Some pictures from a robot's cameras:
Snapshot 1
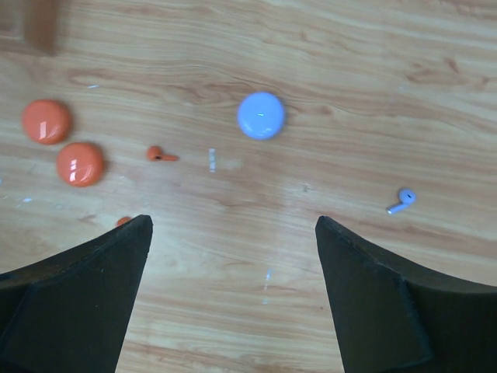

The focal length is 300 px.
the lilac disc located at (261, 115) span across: 5.0 centimeters
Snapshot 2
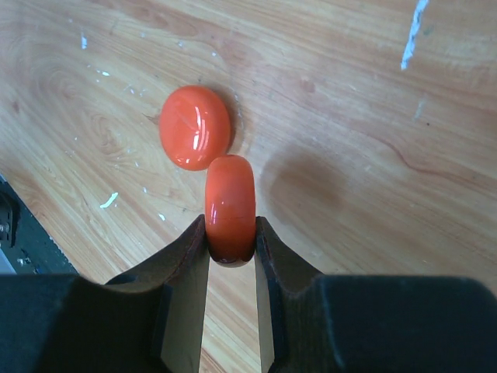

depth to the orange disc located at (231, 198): 11.7 centimeters
